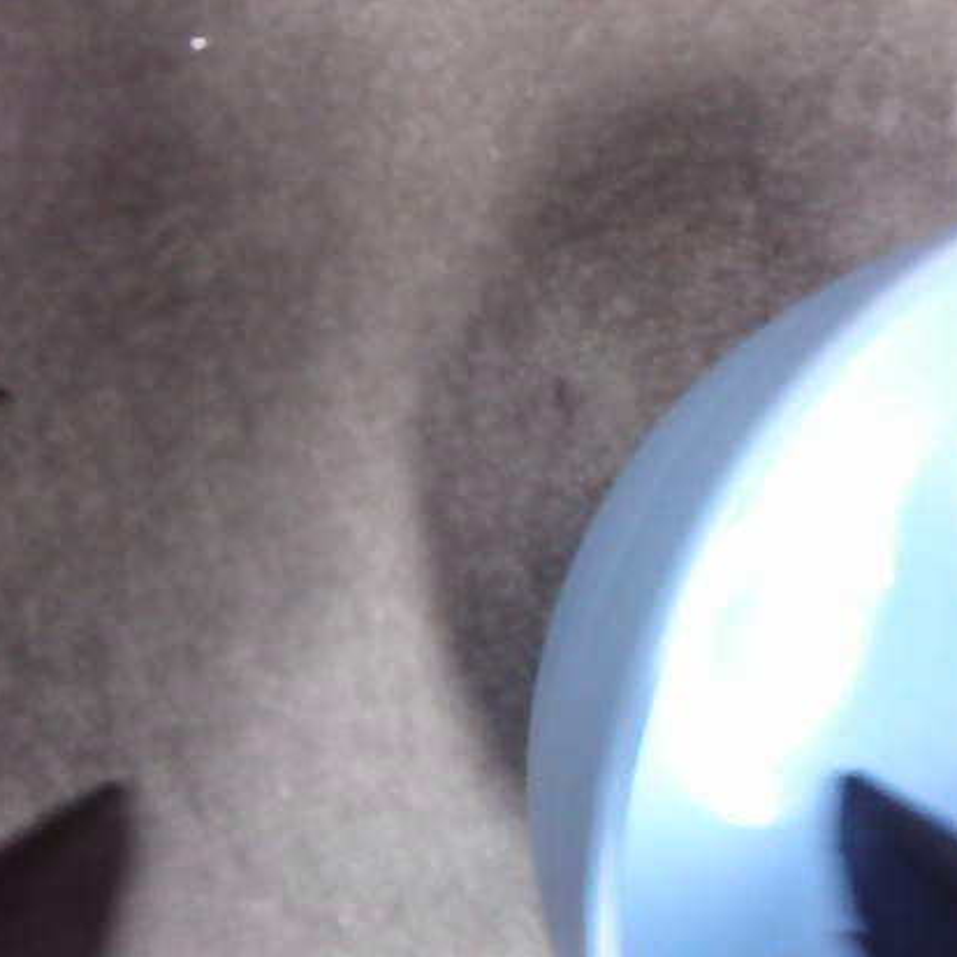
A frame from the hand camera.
<question>What's the spacing between the jaw tips and the blue bowl located at (902, 550), in millimetres? Roughly is fine.</question>
<answer>79 mm.</answer>
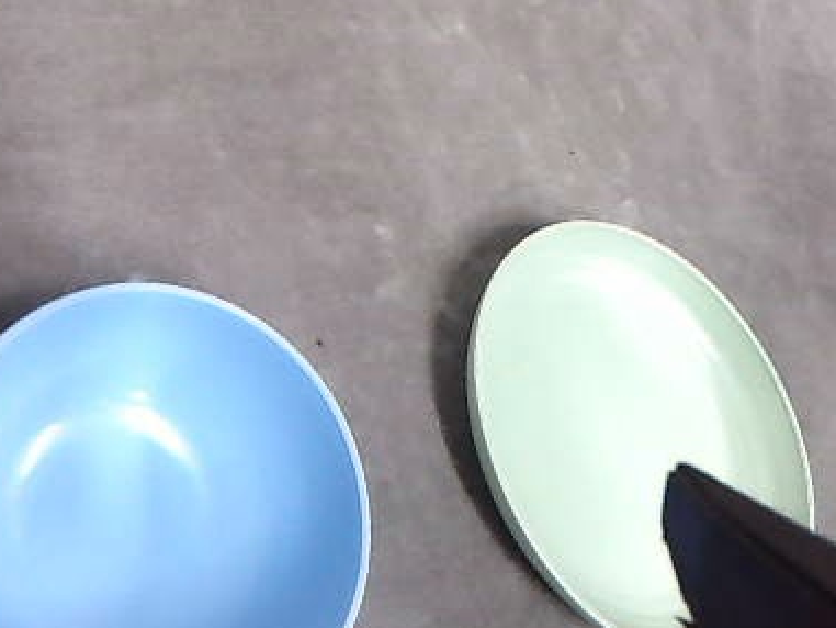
<question>What's the spacing between the jaw tips and the blue bowl located at (148, 552), in millimetres? Roughly is fine.</question>
<answer>225 mm.</answer>
